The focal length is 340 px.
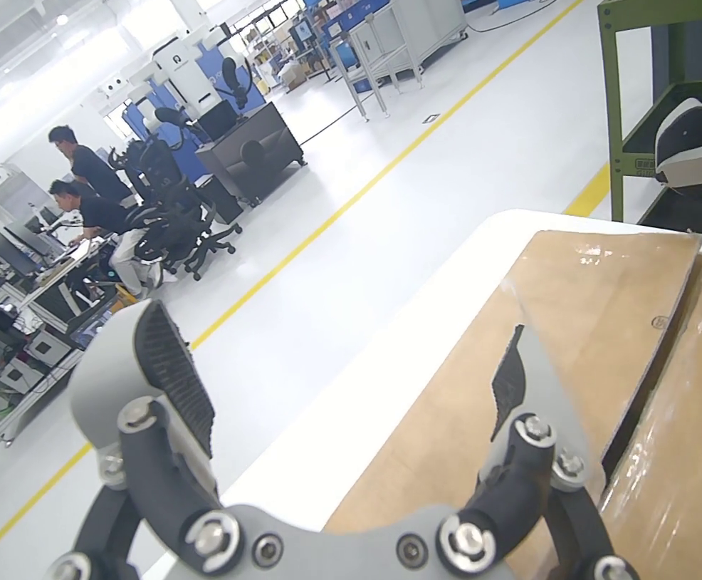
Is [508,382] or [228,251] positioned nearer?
[508,382]

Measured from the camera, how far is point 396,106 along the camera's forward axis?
3512 mm

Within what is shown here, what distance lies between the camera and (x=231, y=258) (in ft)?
9.346

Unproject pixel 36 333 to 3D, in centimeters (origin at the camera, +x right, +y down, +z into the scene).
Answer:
(-253.4, 33.8, 256.6)

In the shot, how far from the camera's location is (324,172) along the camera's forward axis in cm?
321.2

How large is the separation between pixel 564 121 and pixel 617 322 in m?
2.197

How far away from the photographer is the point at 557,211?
1.440 meters

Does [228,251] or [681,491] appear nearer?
[681,491]

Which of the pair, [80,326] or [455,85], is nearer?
[80,326]

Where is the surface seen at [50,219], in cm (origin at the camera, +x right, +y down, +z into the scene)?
(-407.2, -97.2, 440.9)

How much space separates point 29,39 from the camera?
16.240ft

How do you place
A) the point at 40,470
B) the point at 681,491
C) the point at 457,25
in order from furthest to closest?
the point at 457,25 > the point at 40,470 > the point at 681,491

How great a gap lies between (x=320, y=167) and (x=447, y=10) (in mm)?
2432

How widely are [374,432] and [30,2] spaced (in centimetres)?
758.9

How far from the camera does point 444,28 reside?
3.892 m

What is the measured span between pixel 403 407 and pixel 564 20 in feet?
13.538

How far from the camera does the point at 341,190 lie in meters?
2.712

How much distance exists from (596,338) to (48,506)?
104.07 inches

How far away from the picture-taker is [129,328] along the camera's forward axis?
0.086 m

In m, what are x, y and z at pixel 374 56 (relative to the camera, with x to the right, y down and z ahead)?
(0.250, -2.458, 3.668)

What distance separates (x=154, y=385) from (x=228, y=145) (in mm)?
3651

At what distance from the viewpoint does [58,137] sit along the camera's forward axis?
2.764 m

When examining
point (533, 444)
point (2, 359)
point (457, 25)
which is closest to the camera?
point (533, 444)
